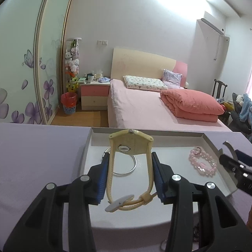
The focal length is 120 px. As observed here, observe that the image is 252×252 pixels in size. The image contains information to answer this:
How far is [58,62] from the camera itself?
4.870 ft

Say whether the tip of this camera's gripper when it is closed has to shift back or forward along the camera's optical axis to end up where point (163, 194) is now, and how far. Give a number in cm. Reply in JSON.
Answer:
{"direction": "back", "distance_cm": 6.6}

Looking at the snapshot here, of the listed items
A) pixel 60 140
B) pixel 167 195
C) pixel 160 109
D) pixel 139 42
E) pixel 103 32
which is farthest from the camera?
pixel 139 42

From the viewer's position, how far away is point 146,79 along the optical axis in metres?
1.873

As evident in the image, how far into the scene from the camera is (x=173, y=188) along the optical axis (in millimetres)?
66

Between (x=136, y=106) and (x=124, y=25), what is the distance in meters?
1.508

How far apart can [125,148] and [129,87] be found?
161.7 cm

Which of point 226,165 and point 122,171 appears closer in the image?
point 226,165

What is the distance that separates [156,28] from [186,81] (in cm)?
128.1

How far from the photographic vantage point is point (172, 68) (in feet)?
6.403

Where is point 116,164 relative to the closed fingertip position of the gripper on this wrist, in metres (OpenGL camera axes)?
(-0.025, -0.041, -0.101)

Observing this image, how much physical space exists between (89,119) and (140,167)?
1563 millimetres

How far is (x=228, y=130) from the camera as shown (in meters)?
1.082

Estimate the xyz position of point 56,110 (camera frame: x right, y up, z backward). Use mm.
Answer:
(-1142, 249, -1704)

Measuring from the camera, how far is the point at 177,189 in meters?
0.062

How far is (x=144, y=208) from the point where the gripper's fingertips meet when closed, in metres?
0.105

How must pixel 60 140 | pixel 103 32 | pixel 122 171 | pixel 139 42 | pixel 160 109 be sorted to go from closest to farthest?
pixel 122 171
pixel 60 140
pixel 160 109
pixel 103 32
pixel 139 42

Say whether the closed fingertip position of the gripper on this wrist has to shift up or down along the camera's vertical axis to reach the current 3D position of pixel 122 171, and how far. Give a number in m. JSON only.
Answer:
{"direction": "down", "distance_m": 0.051}

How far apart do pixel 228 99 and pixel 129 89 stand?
91.42 inches

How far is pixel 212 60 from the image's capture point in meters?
1.944

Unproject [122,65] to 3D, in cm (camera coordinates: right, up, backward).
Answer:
(-6.5, 101.7, -182.7)

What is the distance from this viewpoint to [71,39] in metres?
1.373

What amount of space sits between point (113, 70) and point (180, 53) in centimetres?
135.2

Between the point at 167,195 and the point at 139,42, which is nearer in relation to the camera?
the point at 167,195

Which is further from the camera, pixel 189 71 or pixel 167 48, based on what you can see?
pixel 189 71

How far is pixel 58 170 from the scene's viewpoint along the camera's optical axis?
0.194m

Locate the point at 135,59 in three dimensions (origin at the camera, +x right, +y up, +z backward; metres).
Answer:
(0.151, 1.138, -1.798)
